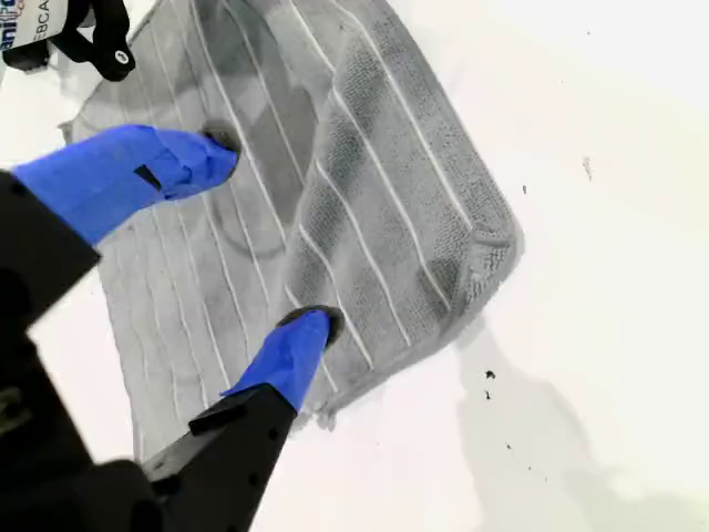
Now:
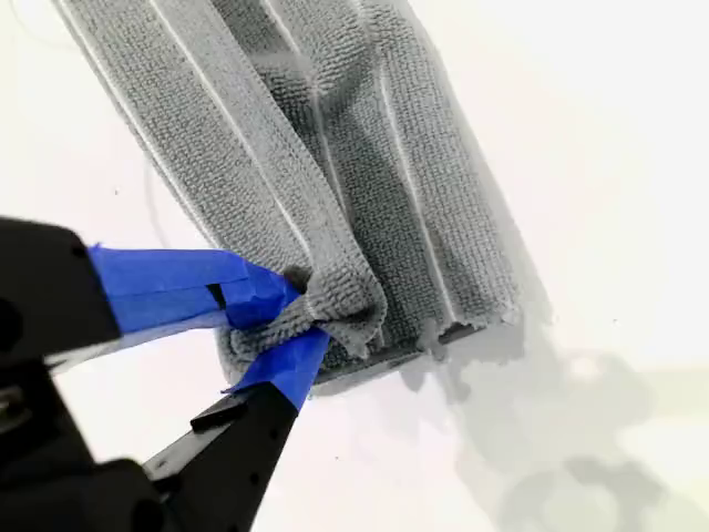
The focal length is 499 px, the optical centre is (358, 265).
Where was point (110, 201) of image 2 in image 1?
[101, 326]
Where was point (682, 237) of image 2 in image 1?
[426, 440]
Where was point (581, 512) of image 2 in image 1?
out of view
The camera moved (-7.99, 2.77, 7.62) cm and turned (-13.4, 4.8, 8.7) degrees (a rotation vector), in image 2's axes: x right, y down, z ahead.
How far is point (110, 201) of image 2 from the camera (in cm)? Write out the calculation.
In image 1: (101, 326)
Lens distortion: small
Corrected for the turn = (101, 326) rotated by (13.4, -4.8, -8.7) degrees = (53, 252)
Shift in x = 53 - 110 = -57 px
Pixels from centre = 53 - 358 = -305 px
Depth = (focal length · move right - pixels from centre · move ahead) / shift = (499 · (-7.99) - (-305) · 7.62) / (-57) = (-3987.01 - (-2324.1)) / (-57) = -1662.91 / (-57) = 29.2 cm
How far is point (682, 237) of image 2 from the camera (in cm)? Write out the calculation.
In image 1: (426, 440)
Lens distortion: small
Corrected for the turn = (426, 440) rotated by (13.4, -4.8, -8.7) degrees = (397, 308)
Shift in x = 397 - 682 = -285 px
Pixels from centre = 397 - 358 = 39 px
Depth = (focal length · move right - pixels from centre · move ahead) / shift = (499 · (-7.99) - 39 · 7.62) / (-285) = (-3987.01 - 297.18) / (-285) = -4284.19 / (-285) = 15.0 cm
